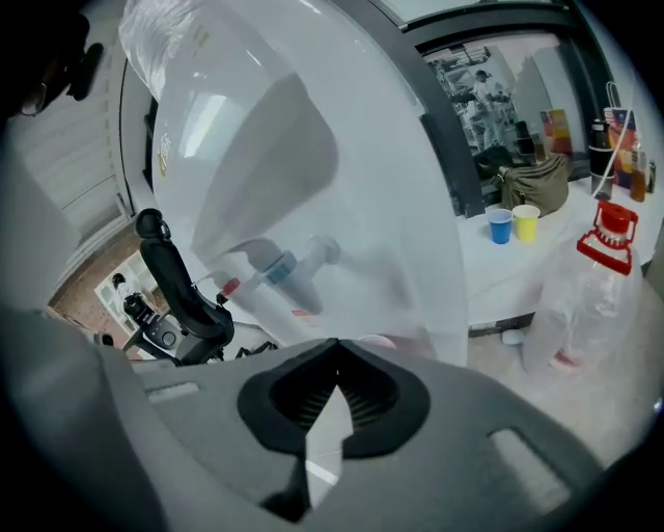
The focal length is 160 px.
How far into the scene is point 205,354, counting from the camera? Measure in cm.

Roughly 64.8 centimetres.

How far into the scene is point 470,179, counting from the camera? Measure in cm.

Roughly 39.3 centimetres.

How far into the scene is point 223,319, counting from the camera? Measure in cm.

Roughly 79.2 centimetres.

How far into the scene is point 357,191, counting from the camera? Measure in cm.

Roughly 7.8 centimetres.

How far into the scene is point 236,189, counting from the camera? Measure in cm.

Roughly 9.9 centimetres.

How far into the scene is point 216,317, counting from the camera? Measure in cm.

Roughly 76.5 centimetres.

